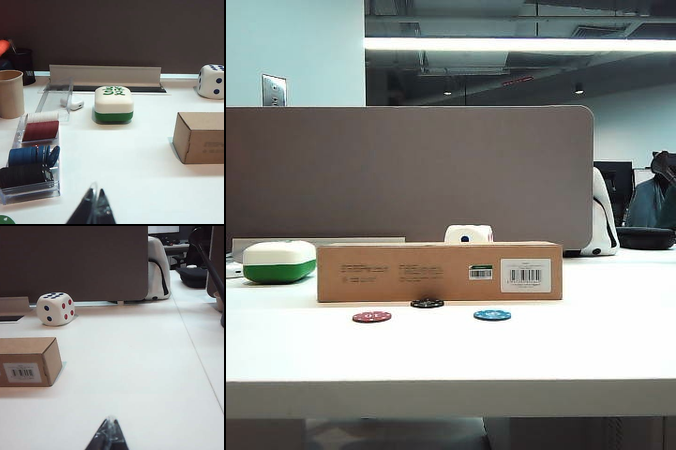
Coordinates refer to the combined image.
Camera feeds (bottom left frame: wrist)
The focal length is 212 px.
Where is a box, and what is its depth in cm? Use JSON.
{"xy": [18, 361], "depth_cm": 35.5}
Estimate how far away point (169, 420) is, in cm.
29.8
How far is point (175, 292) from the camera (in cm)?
90.1
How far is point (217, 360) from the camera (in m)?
0.427
